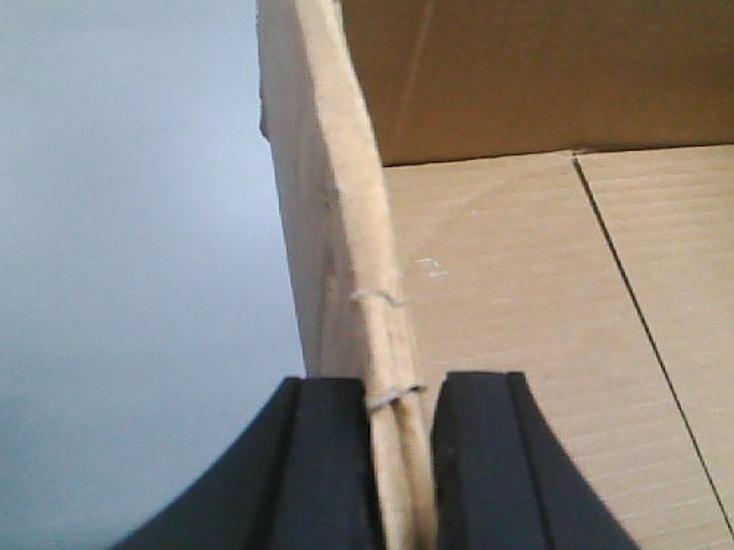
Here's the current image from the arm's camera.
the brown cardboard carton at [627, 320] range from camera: 13 in
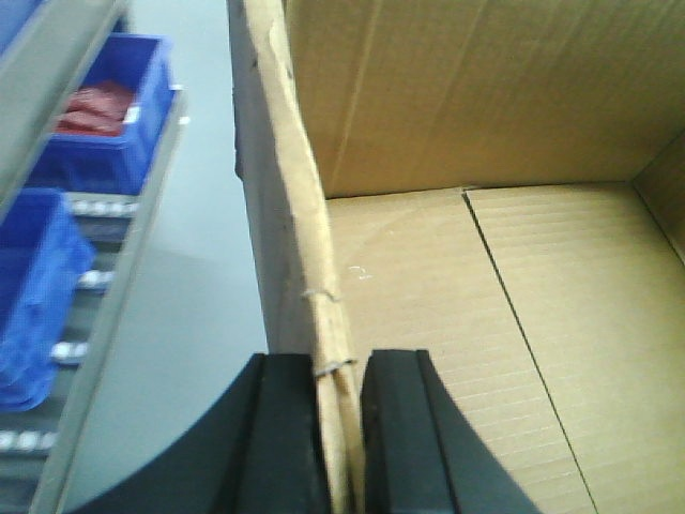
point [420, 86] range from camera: 11 in
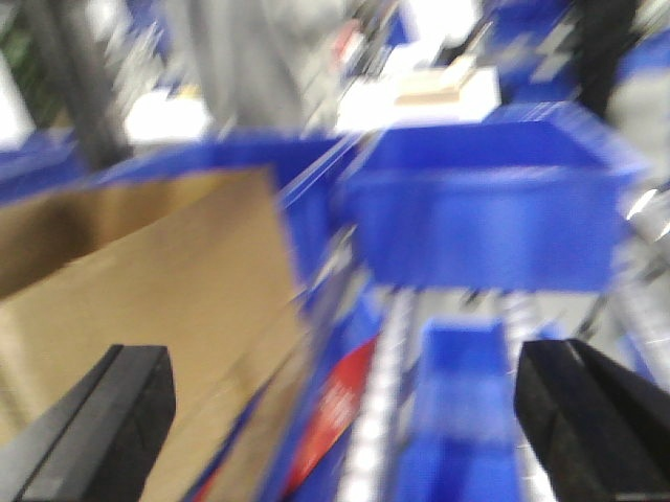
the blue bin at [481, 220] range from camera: 25 in
